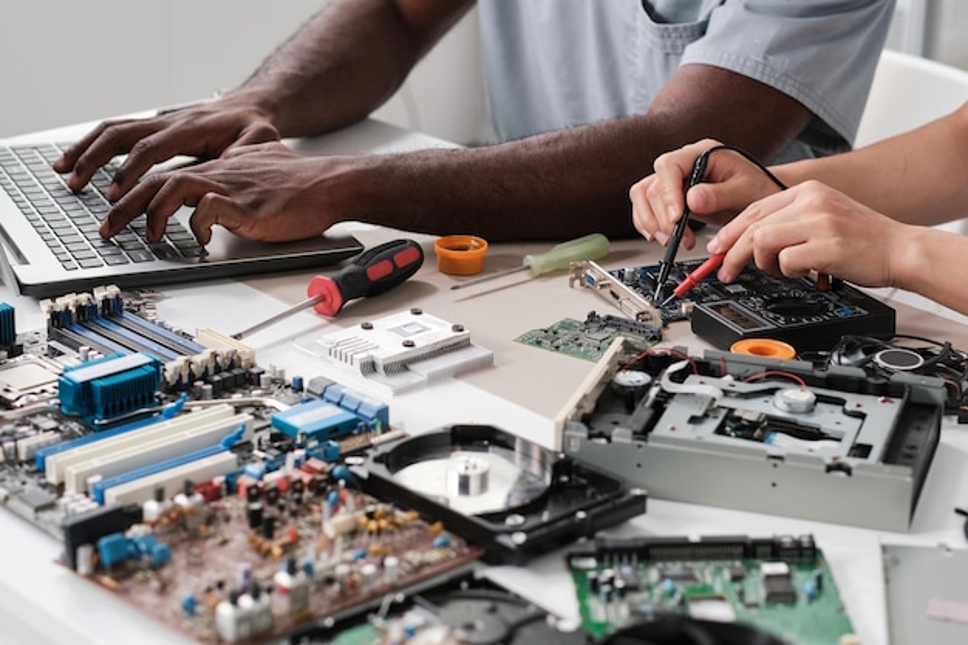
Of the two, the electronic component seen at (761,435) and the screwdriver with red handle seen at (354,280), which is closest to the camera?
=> electronic component
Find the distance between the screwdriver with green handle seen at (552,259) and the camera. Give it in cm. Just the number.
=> 137
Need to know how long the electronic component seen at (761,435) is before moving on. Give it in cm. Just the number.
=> 20
